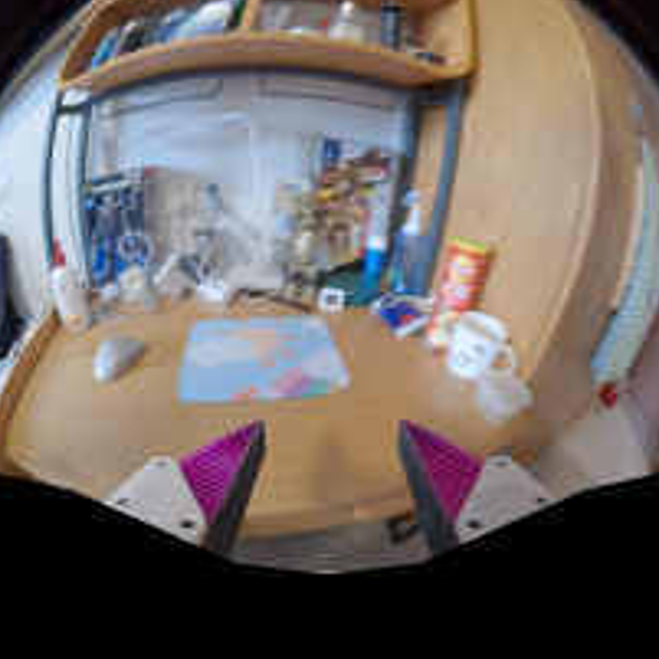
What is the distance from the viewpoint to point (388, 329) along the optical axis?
1.960ft

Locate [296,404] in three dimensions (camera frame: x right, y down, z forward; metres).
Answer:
(-0.047, 0.109, 0.402)

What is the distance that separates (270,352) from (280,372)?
50mm

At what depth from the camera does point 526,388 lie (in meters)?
0.412

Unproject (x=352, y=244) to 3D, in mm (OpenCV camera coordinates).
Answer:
(58, -212, 694)

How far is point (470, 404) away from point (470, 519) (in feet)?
1.384

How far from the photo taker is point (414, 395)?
1.460 feet

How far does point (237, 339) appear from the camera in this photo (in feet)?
1.647

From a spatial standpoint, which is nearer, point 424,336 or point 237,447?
point 237,447

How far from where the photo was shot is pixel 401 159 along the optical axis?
0.612m

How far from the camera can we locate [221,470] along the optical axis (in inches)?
3.97

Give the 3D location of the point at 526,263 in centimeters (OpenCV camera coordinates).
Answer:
(34.0, -10.8, 39.9)

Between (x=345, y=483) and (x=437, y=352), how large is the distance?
1.102 feet

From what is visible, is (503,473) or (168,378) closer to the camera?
(503,473)

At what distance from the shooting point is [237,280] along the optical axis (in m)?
0.625

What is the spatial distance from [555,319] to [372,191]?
0.503 m

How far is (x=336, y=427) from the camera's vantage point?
37.8 centimetres

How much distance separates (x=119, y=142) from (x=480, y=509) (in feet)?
2.730

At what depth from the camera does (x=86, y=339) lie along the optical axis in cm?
43.0

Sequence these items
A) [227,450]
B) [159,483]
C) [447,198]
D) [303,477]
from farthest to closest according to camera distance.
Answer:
[447,198], [303,477], [227,450], [159,483]

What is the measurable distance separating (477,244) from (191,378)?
1.807 ft

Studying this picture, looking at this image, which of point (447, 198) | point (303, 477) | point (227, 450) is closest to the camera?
point (227, 450)

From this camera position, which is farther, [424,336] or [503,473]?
[424,336]
